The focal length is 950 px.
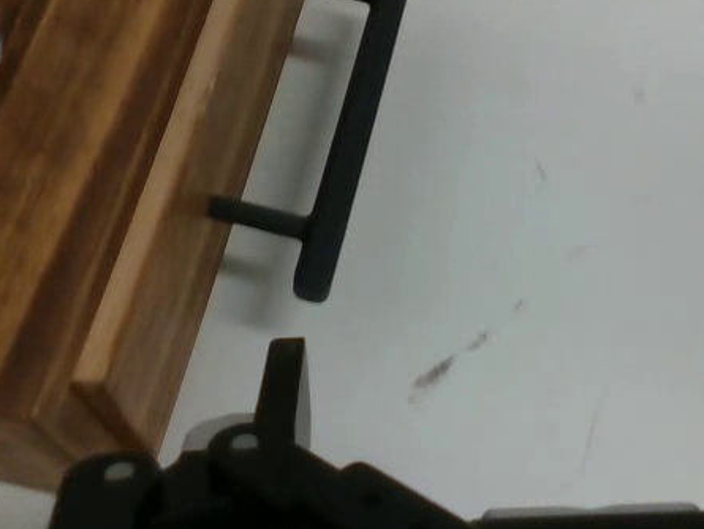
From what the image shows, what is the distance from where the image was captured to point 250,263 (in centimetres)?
44.5

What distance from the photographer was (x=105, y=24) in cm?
33.0

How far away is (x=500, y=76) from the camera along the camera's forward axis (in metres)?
0.492

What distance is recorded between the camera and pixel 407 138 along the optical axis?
47.5 cm

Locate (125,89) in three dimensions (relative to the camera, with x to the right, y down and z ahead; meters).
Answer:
(-0.076, -0.059, 0.321)

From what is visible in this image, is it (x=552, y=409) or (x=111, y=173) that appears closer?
(x=111, y=173)

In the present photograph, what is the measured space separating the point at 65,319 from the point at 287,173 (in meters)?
0.194

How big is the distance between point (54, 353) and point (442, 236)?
0.218 m

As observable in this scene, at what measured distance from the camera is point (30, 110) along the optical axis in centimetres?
31.5

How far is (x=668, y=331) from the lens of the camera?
0.434 meters

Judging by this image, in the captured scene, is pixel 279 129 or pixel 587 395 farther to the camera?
pixel 279 129

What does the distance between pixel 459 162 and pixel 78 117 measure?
0.211 m

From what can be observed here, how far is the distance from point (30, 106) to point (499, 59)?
0.263 m

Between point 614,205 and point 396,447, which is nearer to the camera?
point 396,447

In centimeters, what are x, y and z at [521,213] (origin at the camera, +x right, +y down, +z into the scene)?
(8.1, -2.5, 45.9)

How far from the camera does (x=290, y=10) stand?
465mm

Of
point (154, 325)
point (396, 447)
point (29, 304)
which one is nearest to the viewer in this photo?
point (29, 304)

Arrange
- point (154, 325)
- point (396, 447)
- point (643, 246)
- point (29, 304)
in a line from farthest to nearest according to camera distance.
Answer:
point (643, 246) > point (396, 447) > point (154, 325) > point (29, 304)

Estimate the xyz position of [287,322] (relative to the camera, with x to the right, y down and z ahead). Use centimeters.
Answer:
(-2.9, 2.6, 43.3)

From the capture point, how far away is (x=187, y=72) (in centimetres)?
33.7

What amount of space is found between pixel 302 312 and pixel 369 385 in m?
0.045

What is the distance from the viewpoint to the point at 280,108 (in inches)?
18.93

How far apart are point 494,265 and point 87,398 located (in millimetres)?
211
